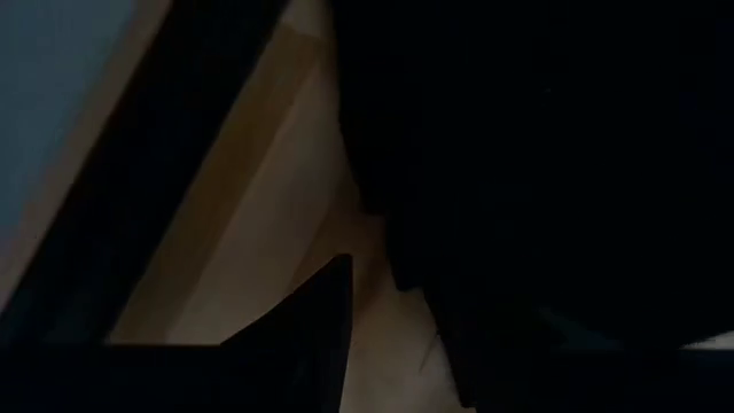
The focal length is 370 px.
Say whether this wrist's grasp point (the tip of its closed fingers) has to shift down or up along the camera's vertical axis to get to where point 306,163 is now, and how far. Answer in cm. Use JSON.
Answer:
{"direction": "up", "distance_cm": 3.4}

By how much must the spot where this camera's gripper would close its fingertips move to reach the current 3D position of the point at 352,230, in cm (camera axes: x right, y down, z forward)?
(-1.6, -1.3, 0.8)

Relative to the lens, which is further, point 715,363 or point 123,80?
point 123,80

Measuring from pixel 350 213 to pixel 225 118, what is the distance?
0.048 m

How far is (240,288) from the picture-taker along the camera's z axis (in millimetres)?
115

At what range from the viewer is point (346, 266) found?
97 millimetres

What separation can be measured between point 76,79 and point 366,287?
10.8 centimetres

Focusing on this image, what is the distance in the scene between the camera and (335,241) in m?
0.117

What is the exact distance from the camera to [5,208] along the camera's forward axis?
10.9 centimetres

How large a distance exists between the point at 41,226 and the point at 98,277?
22mm

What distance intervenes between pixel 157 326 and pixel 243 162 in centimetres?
5.6

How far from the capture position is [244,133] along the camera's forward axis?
114mm

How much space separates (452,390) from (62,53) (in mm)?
160

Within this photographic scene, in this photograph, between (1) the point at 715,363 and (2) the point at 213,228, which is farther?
(2) the point at 213,228

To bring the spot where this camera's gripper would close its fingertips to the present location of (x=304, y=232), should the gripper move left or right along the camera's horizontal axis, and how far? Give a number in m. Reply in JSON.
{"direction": "left", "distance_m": 0.031}

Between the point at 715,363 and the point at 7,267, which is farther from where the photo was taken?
the point at 7,267

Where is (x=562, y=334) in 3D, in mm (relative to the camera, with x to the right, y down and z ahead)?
(33, 21, 63)

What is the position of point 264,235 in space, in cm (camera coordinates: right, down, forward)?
(-3.3, 0.8, 11.6)

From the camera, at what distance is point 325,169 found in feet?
0.382

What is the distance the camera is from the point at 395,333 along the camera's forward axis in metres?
0.119

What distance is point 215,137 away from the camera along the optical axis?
11.2cm

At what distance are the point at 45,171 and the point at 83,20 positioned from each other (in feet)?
0.157

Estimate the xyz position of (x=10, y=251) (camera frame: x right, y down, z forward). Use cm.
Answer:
(-10.5, 1.2, 10.8)

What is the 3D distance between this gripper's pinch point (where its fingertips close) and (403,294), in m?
0.012

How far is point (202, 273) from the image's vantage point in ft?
0.372
